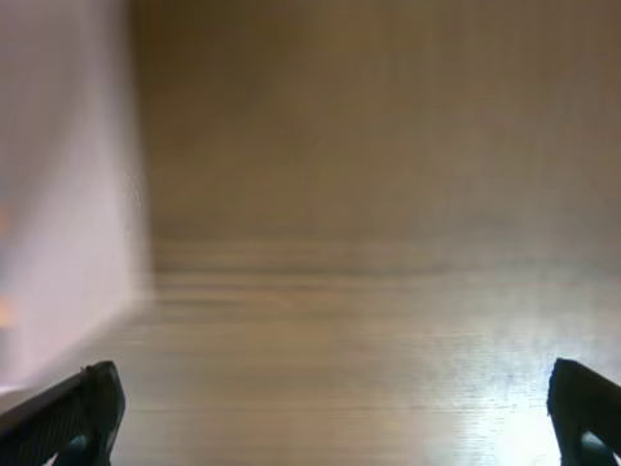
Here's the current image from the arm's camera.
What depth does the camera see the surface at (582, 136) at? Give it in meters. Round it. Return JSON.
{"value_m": 0.23}

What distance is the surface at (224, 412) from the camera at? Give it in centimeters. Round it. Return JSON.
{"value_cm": 27}

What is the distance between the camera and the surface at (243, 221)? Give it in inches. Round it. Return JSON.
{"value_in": 10}

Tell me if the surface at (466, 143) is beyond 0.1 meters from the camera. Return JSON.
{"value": true}

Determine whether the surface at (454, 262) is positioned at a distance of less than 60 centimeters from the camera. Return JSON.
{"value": true}

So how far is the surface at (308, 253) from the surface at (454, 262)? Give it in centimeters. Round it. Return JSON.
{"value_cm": 9}

